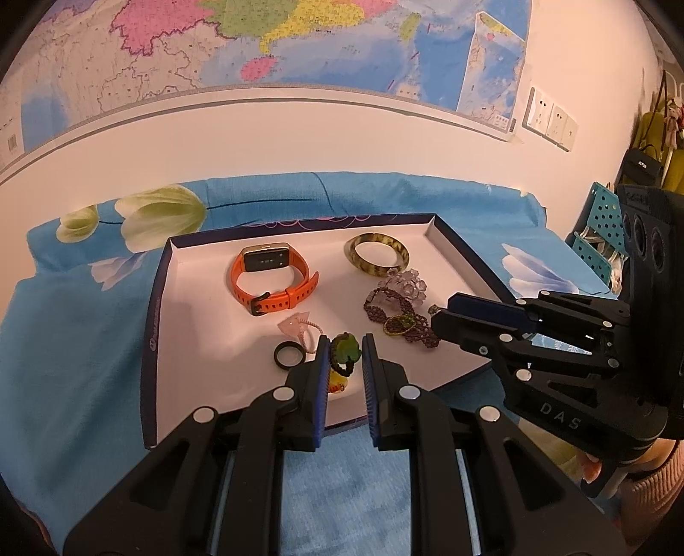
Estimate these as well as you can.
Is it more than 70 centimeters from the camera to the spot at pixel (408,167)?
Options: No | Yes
No

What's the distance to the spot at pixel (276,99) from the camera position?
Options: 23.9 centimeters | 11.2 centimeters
23.9 centimeters

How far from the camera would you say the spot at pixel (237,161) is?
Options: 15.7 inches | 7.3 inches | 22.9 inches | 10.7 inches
10.7 inches

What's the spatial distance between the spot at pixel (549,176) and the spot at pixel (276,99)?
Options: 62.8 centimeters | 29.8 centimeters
62.8 centimeters

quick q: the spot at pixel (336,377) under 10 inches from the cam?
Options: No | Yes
Yes

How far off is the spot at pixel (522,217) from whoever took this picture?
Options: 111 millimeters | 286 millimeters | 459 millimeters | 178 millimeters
459 millimeters

